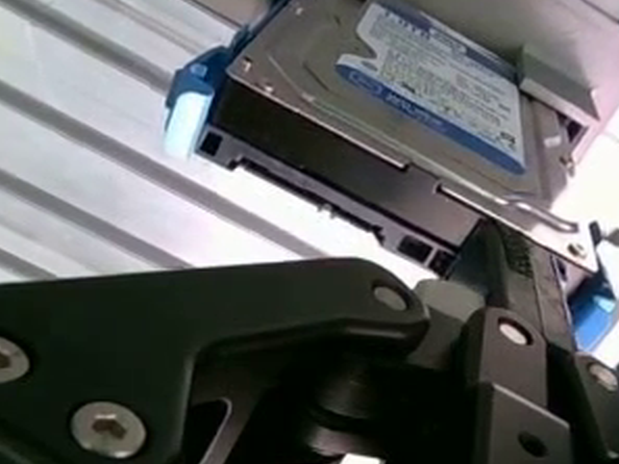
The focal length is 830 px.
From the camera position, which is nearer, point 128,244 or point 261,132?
point 261,132

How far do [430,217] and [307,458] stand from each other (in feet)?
0.315

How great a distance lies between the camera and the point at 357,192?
20.1 centimetres

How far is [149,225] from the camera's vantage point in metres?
0.396

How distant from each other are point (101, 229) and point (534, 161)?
0.756 feet

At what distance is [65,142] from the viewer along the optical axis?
385 millimetres

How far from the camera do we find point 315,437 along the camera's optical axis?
0.371 feet

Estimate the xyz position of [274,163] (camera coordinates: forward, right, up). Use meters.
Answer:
(0.201, -0.008, 0.016)

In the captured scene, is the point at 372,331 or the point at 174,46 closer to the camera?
the point at 372,331

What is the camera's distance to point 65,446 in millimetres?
72

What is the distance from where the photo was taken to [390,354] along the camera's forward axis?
0.111 meters

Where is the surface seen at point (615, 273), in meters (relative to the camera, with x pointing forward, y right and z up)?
(0.364, 0.140, -0.018)

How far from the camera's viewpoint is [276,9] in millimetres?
256

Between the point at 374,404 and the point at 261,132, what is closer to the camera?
the point at 374,404

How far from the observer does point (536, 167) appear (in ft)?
0.763

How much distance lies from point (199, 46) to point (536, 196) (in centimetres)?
18.7

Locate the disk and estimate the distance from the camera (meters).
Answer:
[411,94], 0.234 meters
